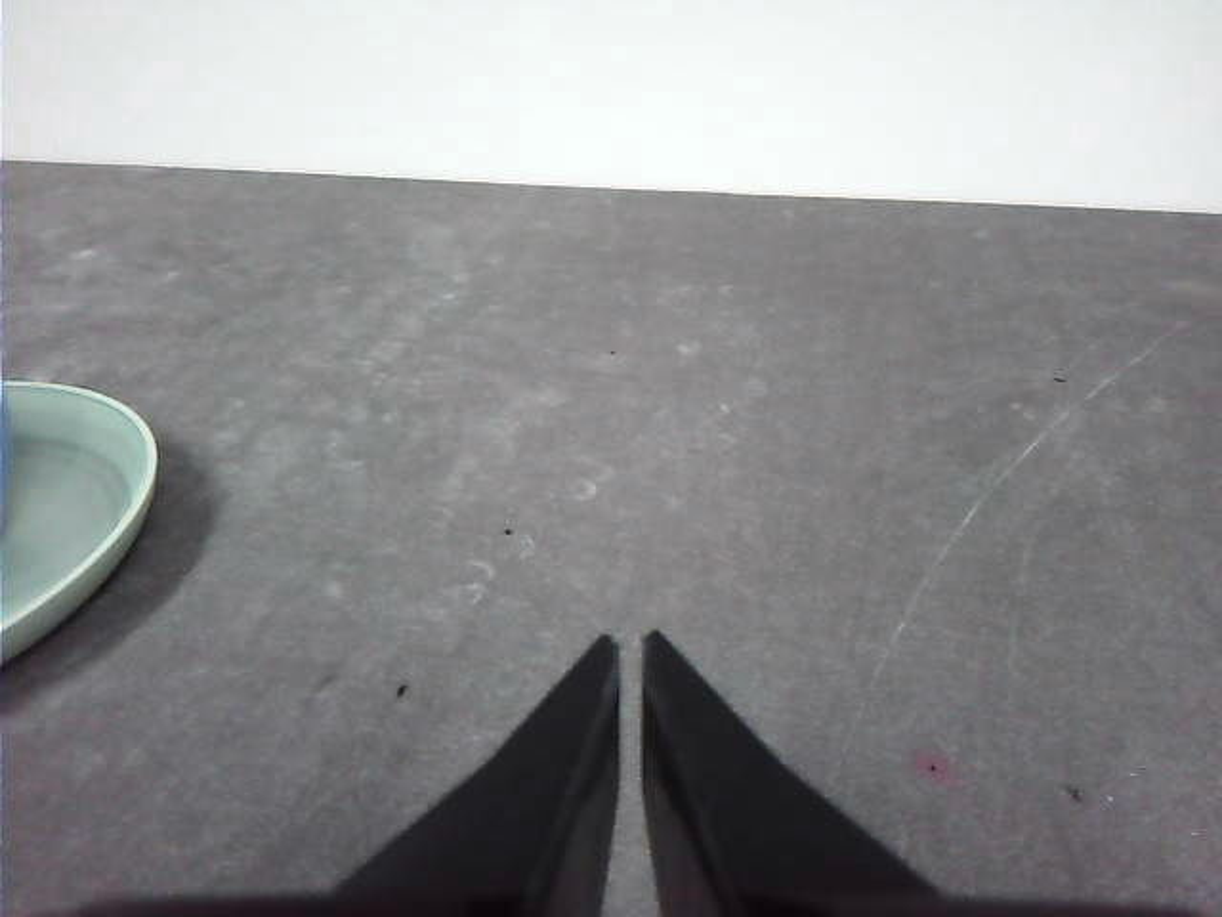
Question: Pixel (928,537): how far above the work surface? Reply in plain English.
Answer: Measured up from the work surface, pixel (928,537) is at 0.0 centimeters.

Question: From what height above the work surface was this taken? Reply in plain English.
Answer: The camera is 21.4 centimeters above the work surface.

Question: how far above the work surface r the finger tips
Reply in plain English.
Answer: To bring its tips level with the work surface, the hand must descend 12.0 centimeters.

